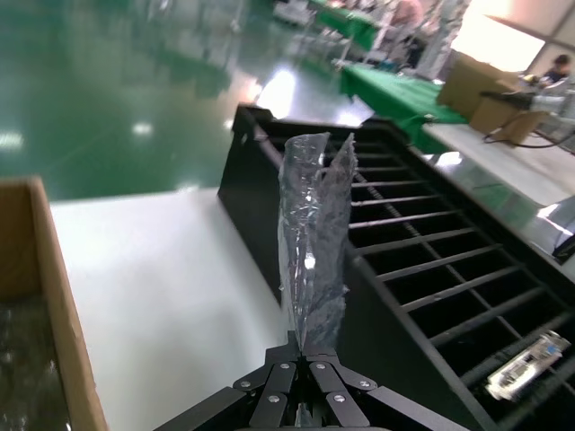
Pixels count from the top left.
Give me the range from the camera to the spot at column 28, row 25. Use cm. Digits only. 277.7
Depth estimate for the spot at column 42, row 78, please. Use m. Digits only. 2.263
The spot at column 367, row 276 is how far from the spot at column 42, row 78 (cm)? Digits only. 271.2
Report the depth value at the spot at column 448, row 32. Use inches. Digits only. 192.4
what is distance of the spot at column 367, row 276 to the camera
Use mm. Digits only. 325
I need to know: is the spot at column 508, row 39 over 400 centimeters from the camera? yes
